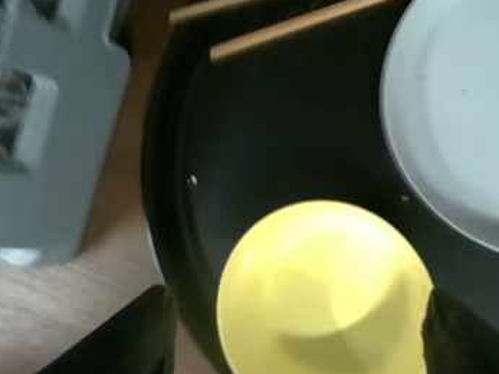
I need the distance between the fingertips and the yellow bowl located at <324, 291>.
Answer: 198 mm
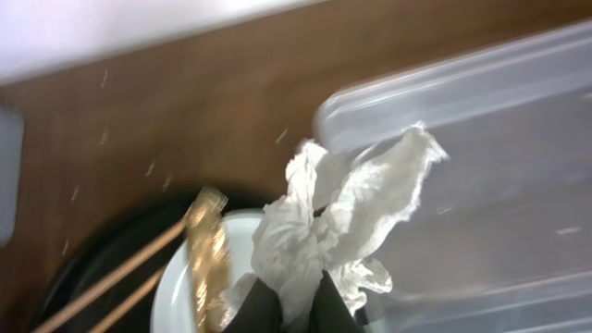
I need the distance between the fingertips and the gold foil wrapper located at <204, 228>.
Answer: 206 mm
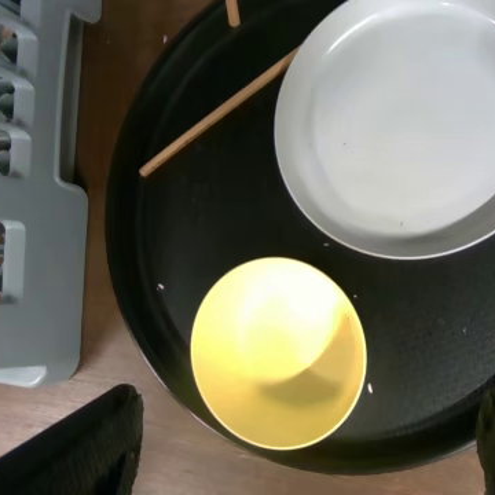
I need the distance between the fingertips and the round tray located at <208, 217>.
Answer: 280 mm
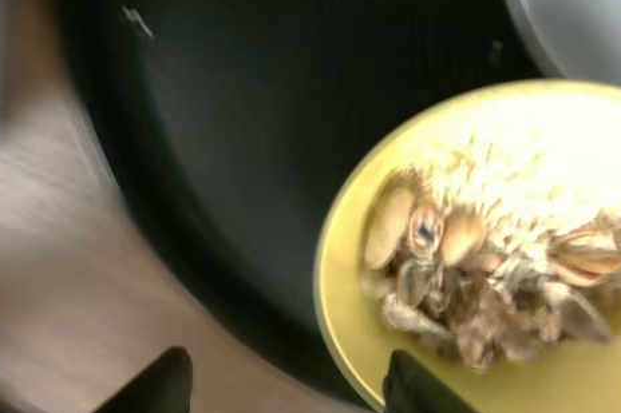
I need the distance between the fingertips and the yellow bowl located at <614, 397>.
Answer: 116 mm
